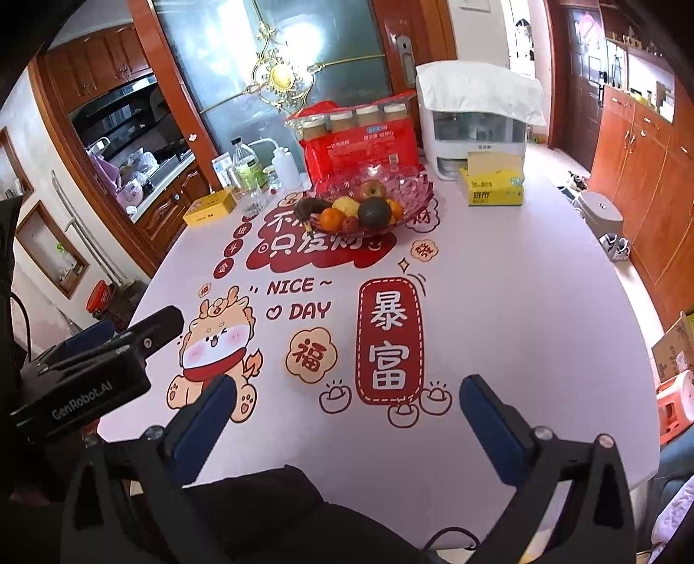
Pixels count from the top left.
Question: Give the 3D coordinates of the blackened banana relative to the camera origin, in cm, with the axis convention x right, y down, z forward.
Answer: (-7.3, -16.9, 46.7)

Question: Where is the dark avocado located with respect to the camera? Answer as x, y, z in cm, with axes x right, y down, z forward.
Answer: (4.1, -13.5, 40.2)

